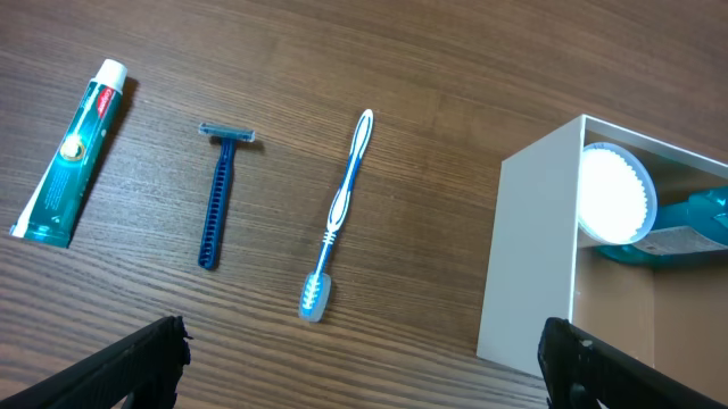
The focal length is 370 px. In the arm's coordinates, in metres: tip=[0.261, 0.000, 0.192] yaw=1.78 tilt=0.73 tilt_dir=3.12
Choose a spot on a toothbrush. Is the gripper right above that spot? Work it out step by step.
Toothbrush: at (316, 285)
Spot straight below the gripper: (310, 311)
Gap right in the picture ≈ 0.004 m
Gap up in the picture ≈ 0.019 m
Picture right, in the arm's axes = (cos(yaw), sin(yaw)) = (cos(1.78), sin(1.78)) = (-0.208, 0.978)
Picture up, in the arm's axes = (-sin(yaw), cos(yaw)) = (-0.978, -0.208)
Move = gap right * picture right + gap up * picture up = 0.004 * (-0.208, 0.978) + 0.019 * (-0.978, -0.208) = (-0.019, 0.000) m
New position = tip + move = (0.261, 0.000) + (-0.019, 0.000) = (0.242, 0.000) m
Distance to move = sqrt((-0.019)^2 + 0.000^2) = 0.019 m
Lined up (within 0.02 m)? 0.019 < 0.02, so yes
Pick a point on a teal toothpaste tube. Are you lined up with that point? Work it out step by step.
Teal toothpaste tube: at (47, 220)
Spot straight below the gripper: (310, 311)
Gap right in the picture ≈ -0.188 m
Gap up in the picture ≈ 0.059 m
Picture right, in the arm's axes = (cos(yaw), sin(yaw)) = (cos(1.78), sin(1.78)) = (-0.208, 0.978)
Picture up, in the arm's axes = (-sin(yaw), cos(yaw)) = (-0.978, -0.208)
Move = gap right * picture right + gap up * picture up = -0.188 * (-0.208, 0.978) + 0.059 * (-0.978, -0.208) = (-0.019, -0.196) m
New position = tip + move = (0.261, 0.000) + (-0.019, -0.196) = (0.242, -0.196) m
Distance to move = sqrt((-0.019)^2 + (-0.196)^2) = 0.197 m
Lined up (within 0.02 m)? 0.197 >= 0.02, so no
